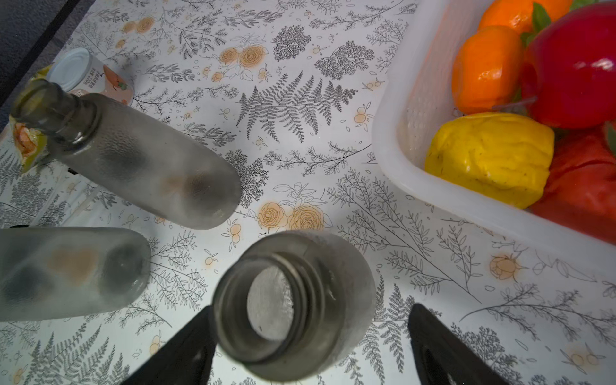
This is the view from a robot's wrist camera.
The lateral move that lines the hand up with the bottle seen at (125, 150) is 0.124 m to the left.
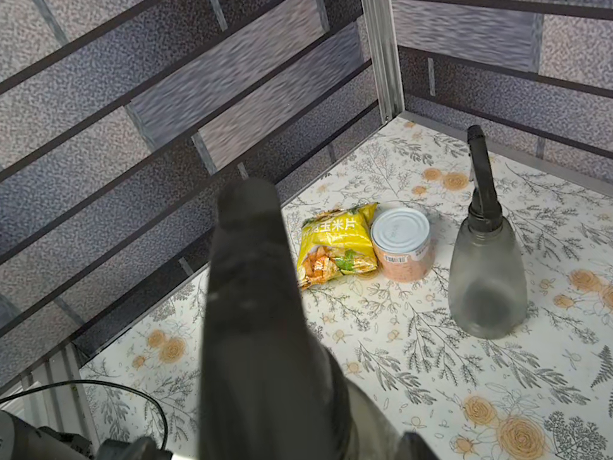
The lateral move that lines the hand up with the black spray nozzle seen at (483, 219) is 0.199 m to the right.
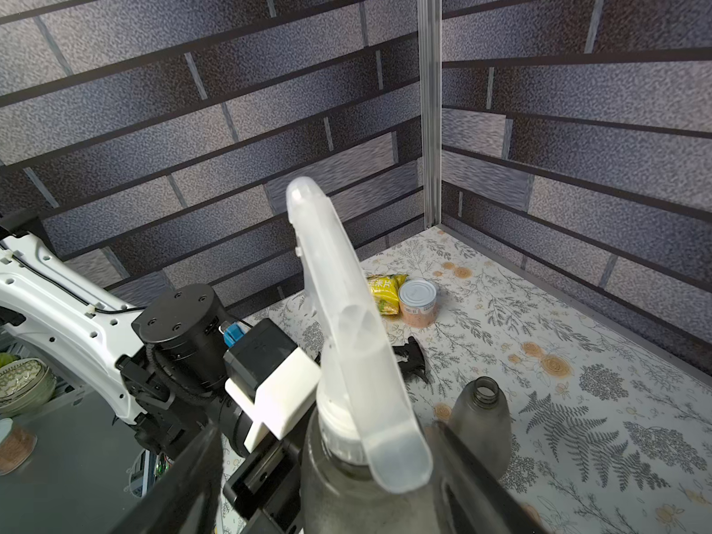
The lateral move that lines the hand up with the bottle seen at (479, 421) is 0.183 m to the right.
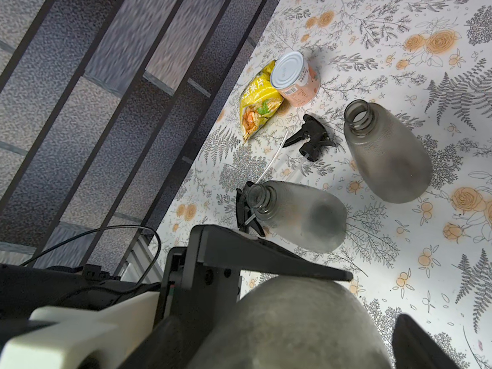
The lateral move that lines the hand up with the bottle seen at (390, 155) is 0.110 m to the right.
